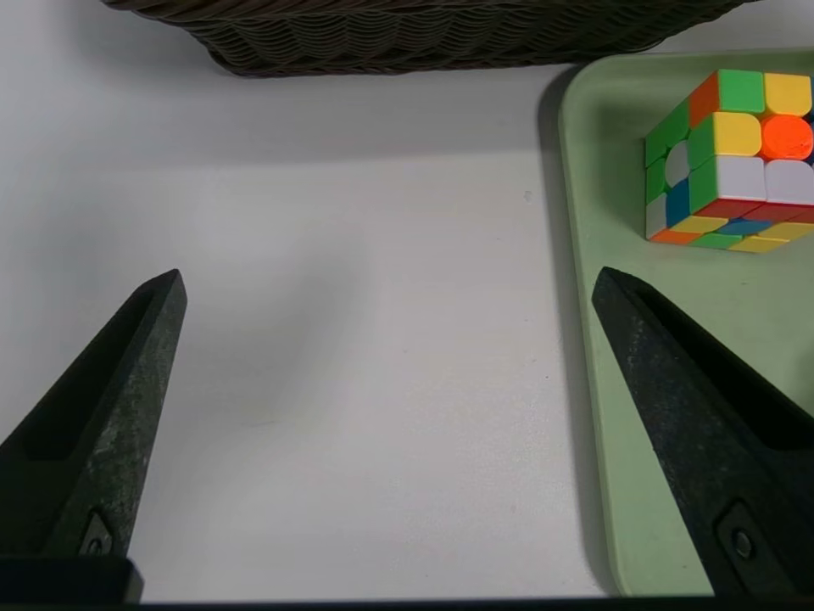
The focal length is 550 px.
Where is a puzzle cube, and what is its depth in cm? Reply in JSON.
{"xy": [754, 147], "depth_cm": 21.1}
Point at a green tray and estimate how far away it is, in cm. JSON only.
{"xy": [792, 302], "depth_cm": 25.5}
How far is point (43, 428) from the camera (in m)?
0.078
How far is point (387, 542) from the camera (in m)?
0.240
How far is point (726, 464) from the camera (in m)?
0.079
